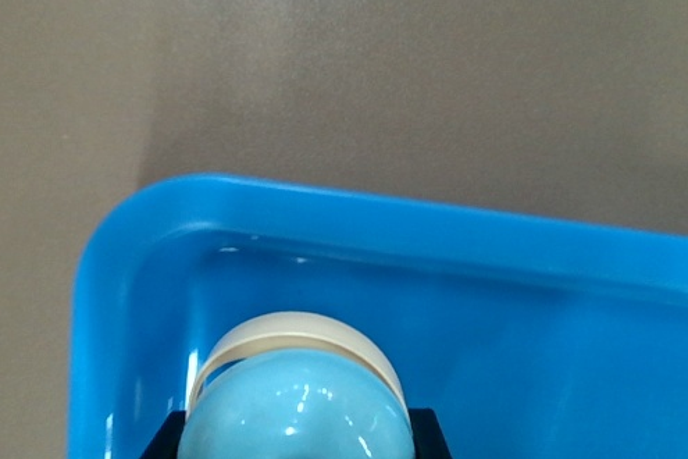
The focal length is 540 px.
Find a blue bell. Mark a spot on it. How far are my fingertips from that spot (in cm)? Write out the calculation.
Where the fingertips would meet: at (301, 431), depth ~ 16.4 cm
Blue bell: at (299, 415), depth ~ 11.4 cm
Ahead = object depth - fingertip depth = 11.4 - 16.4 = -5.0 cm
Right of the fingertips ~ 0.3 cm
Down from the fingertips ~ -2.2 cm
Straight-line distance = sqrt(ahead**2 + right**2 + down**2) = sqrt((-5.0)**2 + 0.3**2 + (-2.2)**2) = 5.5 cm
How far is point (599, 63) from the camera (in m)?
0.16
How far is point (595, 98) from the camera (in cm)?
15.8
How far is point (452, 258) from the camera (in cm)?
13.6
